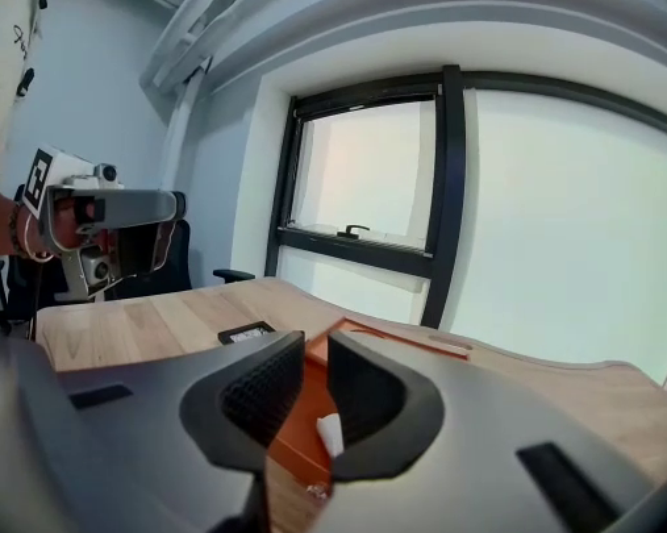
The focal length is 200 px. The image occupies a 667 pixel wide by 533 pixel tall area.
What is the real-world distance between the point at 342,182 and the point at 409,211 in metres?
0.387

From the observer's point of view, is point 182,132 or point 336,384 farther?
point 182,132

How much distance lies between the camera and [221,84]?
94.7 centimetres

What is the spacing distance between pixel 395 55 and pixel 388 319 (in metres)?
1.213

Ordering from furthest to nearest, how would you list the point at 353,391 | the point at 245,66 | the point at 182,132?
1. the point at 182,132
2. the point at 245,66
3. the point at 353,391

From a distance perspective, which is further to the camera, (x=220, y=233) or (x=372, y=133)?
(x=220, y=233)

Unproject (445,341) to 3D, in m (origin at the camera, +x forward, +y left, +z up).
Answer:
(0.503, -0.302, -0.209)

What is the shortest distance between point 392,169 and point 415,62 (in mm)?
521

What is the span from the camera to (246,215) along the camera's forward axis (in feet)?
3.117

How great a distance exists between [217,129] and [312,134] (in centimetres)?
64.3

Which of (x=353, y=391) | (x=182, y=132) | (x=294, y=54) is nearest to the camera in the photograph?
(x=353, y=391)

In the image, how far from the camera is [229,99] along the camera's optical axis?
0.898 m

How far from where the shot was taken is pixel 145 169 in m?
1.082

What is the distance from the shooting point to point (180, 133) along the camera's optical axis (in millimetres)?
917

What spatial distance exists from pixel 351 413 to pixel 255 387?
55 millimetres

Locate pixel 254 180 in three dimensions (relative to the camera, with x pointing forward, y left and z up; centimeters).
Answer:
(93.2, 41.8, 44.8)

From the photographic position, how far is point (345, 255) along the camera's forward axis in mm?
980

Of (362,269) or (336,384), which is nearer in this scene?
(336,384)

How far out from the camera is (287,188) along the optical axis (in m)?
1.092

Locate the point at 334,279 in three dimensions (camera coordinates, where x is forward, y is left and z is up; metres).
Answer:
(1.069, -0.007, -0.071)

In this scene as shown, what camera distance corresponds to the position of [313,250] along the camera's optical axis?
106.2cm

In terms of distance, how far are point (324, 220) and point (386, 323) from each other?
0.690 m

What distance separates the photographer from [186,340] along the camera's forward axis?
32.0 cm
